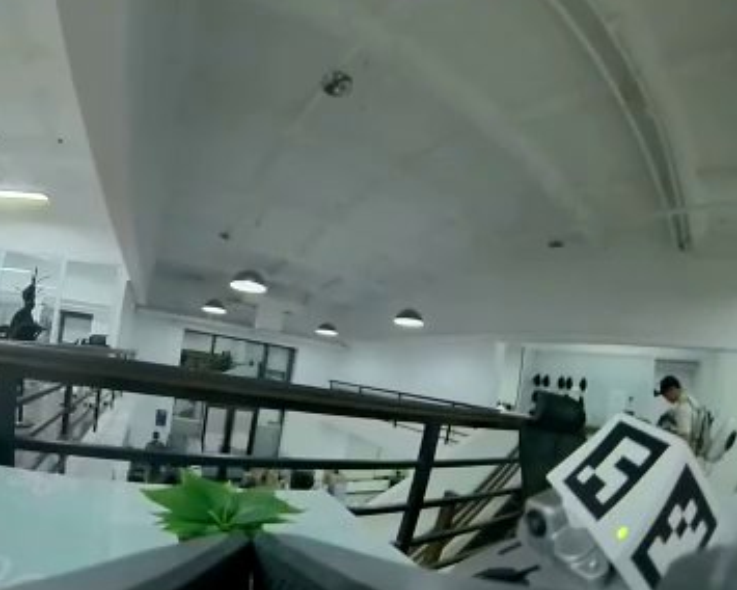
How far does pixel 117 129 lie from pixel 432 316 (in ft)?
21.26

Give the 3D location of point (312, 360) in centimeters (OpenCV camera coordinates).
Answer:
(-137.4, 163.9, 781.4)

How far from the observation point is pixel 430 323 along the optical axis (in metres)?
7.05

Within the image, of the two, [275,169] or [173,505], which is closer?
[173,505]

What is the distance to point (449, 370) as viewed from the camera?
6897 millimetres

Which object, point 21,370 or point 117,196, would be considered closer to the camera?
point 21,370

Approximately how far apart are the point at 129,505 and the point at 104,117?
175.0 centimetres

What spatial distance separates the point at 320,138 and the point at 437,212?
6.712 ft

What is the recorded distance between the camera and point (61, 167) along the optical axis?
2.94 m

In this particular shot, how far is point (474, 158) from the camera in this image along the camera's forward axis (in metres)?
3.64

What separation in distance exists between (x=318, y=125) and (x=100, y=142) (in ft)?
7.46

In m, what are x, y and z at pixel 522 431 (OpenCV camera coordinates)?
(0.720, 0.559, 1.350)

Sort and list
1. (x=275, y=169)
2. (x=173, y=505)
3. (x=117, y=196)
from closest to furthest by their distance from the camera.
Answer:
1. (x=173, y=505)
2. (x=117, y=196)
3. (x=275, y=169)

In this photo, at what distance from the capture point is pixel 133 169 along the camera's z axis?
5.869ft

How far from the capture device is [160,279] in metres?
5.71

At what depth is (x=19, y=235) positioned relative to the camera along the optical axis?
114.61 inches

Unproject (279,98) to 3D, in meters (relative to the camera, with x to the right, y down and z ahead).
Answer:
(-0.703, -1.894, 2.817)

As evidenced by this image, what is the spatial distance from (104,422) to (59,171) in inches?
141.66

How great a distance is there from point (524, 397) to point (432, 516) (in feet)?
13.91

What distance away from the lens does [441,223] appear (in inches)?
197.62

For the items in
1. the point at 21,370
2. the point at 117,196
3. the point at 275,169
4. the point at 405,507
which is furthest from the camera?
the point at 275,169

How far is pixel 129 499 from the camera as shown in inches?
14.61
